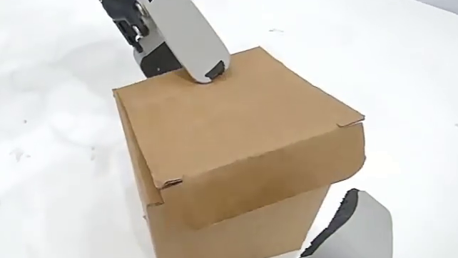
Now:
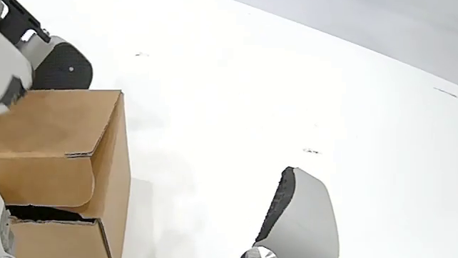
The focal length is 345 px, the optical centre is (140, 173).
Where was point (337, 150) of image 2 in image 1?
out of view
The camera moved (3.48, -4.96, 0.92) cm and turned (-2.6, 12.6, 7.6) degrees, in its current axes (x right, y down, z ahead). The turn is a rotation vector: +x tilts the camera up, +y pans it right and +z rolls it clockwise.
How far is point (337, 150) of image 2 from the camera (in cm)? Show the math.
In image 1: out of view, so can't triangulate
Depth ~ 24.9 cm
